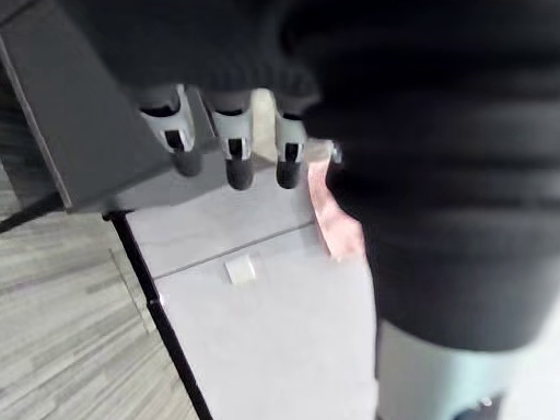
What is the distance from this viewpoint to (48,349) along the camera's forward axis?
2.325 ft

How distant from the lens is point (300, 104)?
0.094 m

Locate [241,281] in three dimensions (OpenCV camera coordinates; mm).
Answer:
(-120, 222, 1006)

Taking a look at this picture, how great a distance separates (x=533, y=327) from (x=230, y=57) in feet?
0.278

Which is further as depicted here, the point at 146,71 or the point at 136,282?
the point at 136,282

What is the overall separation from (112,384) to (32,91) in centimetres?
68.8

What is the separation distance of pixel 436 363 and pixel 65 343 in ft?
2.973

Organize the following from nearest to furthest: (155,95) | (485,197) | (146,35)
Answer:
1. (485,197)
2. (146,35)
3. (155,95)

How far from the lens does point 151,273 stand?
1.051m

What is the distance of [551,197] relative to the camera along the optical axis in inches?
2.01

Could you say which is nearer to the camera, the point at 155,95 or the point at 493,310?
the point at 493,310

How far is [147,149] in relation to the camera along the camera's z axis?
553 millimetres

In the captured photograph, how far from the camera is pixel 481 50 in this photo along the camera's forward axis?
0.045 m

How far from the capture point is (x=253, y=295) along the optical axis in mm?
1000

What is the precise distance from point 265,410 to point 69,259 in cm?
72.7

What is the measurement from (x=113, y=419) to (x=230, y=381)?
0.349 metres

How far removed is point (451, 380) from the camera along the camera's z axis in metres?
0.072

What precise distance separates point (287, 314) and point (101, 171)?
653 mm

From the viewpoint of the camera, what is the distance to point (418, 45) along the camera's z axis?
0.048m

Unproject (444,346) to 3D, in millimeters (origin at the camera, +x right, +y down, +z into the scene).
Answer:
(36, 30, 70)

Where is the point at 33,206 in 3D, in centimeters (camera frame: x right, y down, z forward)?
(-48.6, -0.6, 65.9)

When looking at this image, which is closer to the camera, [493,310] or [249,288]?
[493,310]

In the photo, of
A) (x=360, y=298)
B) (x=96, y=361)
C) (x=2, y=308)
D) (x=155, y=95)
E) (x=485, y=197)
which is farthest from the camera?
(x=360, y=298)
